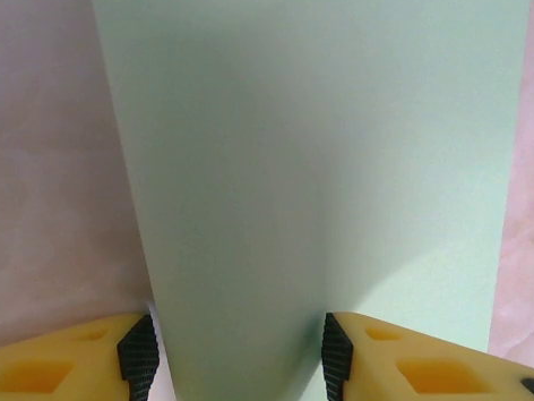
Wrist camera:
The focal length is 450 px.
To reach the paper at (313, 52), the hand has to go right.
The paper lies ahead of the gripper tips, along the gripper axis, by 1.5 cm.
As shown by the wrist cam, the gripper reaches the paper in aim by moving up.
